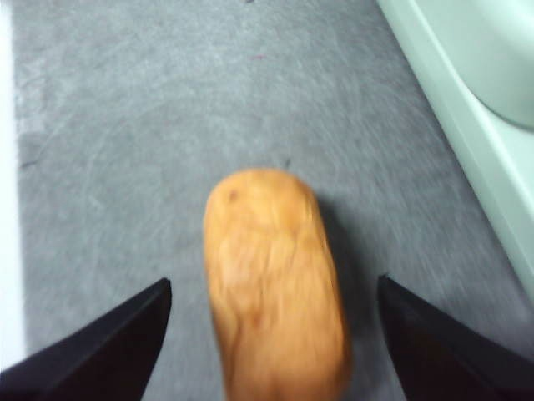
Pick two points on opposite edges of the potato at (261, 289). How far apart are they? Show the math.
True size ≈ 4.4 cm
Opposite edges: (209, 298), (336, 277)
Size in pixels = √((336 − 209)² + (298 − 277)²) = 129 px
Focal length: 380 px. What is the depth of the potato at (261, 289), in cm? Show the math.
Depth = focal length × true size ÷ size in pixels = 380 × 4.4 ÷ 129 = 13.0 cm
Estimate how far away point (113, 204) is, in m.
0.20
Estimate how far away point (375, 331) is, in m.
0.16
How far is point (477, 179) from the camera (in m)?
0.14
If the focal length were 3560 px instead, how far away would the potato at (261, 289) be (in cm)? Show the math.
Depth = focal length × true size ÷ size in pixels = 3560 × 4.4 ÷ 129 = 121.4 cm
